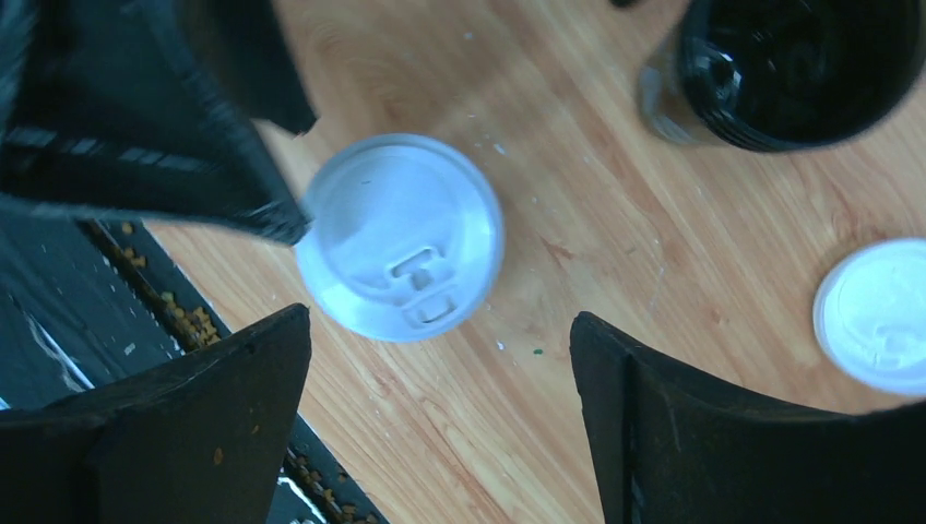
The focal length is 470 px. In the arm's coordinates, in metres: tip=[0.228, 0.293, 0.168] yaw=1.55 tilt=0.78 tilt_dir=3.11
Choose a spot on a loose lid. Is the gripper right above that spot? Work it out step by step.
Loose lid: at (879, 317)
Going straight down, the gripper lands at: (444, 292)
Error right in the image ≈ 0.267 m
Error up in the image ≈ -0.033 m
Image right, in the arm's axes = (cos(yaw), sin(yaw)) = (cos(1.55), sin(1.55)) = (0.021, 1.000)
Image up, in the arm's axes = (-sin(yaw), cos(yaw)) = (-1.000, 0.021)
Move = error right * image right + error up * image up = 0.267 * (0.021, 1.000) + (-0.033) * (-1.000, 0.021) = (0.039, 0.266) m
Target = tip + move = (0.228, 0.293) + (0.039, 0.266) = (0.267, 0.559) m
Length of the move = sqrt(0.039^2 + 0.266^2) = 0.269 m
Lined up (within 0.02 m)? 0.269 >= 0.02, so no
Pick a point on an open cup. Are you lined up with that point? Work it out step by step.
Open cup: at (803, 66)
Going straight down, the gripper lands at: (444, 292)
Error right in the image ≈ 0.176 m
Error up in the image ≈ 0.103 m
Image right, in the arm's axes = (cos(yaw), sin(yaw)) = (cos(1.55), sin(1.55)) = (0.021, 1.000)
Image up, in the arm's axes = (-sin(yaw), cos(yaw)) = (-1.000, 0.021)
Move = error right * image right + error up * image up = 0.176 * (0.021, 1.000) + 0.103 * (-1.000, 0.021) = (-0.099, 0.178) m
Target = tip + move = (0.228, 0.293) + (-0.099, 0.178) = (0.129, 0.471) m
Length of the move = sqrt((-0.099)^2 + 0.178^2) = 0.204 m
Lined up (within 0.02 m)? 0.204 >= 0.02, so no
